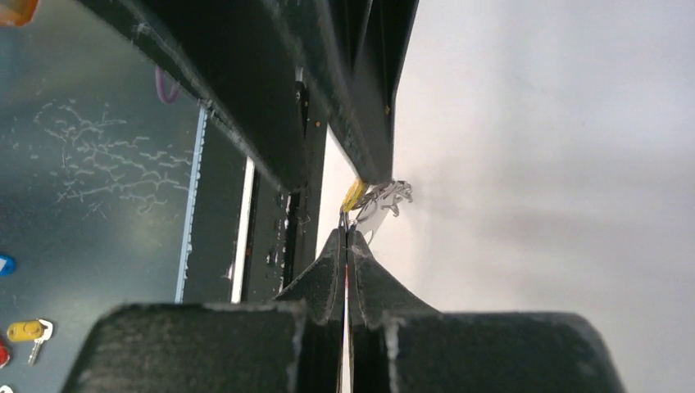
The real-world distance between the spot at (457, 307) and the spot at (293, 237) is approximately 0.20 m.
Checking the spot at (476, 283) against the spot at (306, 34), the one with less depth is the spot at (306, 34).
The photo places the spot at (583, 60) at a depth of 0.40 m.
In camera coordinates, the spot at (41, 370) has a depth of 0.42 m.
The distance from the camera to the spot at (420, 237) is 0.40 m.
